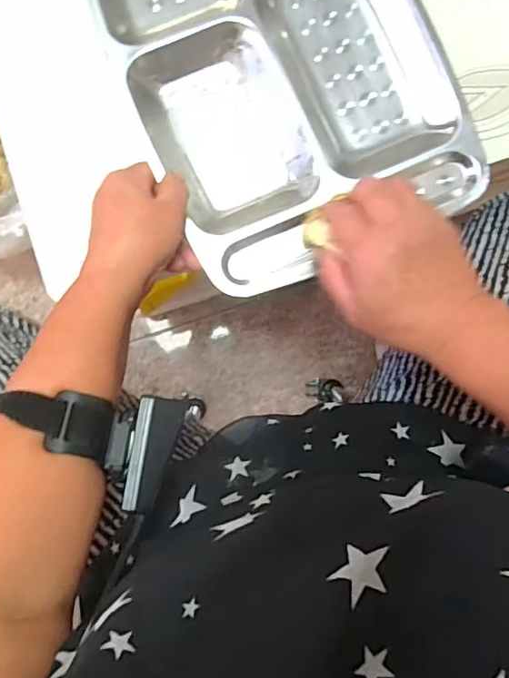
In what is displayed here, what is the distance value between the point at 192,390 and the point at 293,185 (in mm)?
487

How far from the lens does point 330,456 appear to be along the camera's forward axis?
0.408 m

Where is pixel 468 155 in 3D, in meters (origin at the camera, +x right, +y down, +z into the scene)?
(0.168, -0.145, 0.417)

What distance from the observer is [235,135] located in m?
0.436

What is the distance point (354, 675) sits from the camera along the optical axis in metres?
0.232

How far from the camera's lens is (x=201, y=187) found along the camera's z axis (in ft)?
1.408

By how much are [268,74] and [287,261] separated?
156 mm

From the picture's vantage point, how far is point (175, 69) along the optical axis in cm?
42.4

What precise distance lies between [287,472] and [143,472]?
0.363ft

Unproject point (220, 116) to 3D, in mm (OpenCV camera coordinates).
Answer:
(-28, -187, 435)

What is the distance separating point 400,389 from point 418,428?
46 millimetres

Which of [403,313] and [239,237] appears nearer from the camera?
[403,313]

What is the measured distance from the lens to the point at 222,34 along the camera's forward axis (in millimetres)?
415

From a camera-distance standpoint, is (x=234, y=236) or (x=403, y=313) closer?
(x=403, y=313)

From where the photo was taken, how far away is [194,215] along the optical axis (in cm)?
41.6

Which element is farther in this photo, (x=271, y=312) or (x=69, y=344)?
(x=271, y=312)

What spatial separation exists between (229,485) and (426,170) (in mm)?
286

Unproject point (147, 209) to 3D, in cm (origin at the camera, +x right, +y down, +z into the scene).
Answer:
(-7.3, -8.9, 36.1)

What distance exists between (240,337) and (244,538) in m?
0.584

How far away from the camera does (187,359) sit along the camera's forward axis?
2.816 feet

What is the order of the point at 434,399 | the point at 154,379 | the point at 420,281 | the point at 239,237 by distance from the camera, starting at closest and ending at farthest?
the point at 420,281
the point at 239,237
the point at 434,399
the point at 154,379

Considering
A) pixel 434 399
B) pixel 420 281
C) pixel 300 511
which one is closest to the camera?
pixel 300 511

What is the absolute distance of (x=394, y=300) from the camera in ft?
1.149
